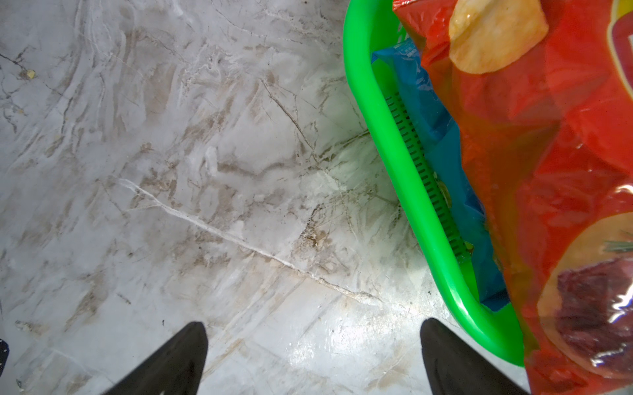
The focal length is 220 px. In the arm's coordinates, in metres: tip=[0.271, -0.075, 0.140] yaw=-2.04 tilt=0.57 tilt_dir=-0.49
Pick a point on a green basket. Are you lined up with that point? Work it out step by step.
Green basket: pixel (372, 32)
Spot straight below the gripper: (312, 269)
Gap right in the image: about 0.042 m
Gap up in the image: about 0.163 m
Image right, in the arm's axes = (cos(yaw), sin(yaw)) = (cos(-2.04), sin(-2.04)) = (-0.452, -0.892)
Image up, in the arm's axes = (-sin(yaw), cos(yaw)) = (0.892, -0.452)
Move = gap right * image right + gap up * image up = 0.042 * (-0.452, -0.892) + 0.163 * (0.892, -0.452) = (0.126, -0.111) m
Goal = tip + move = (0.271, -0.075) + (0.126, -0.111) = (0.397, -0.186) m
Length of the move = sqrt(0.126^2 + (-0.111)^2) = 0.168 m
Lined up (within 0.02 m)? 0.168 >= 0.02, so no
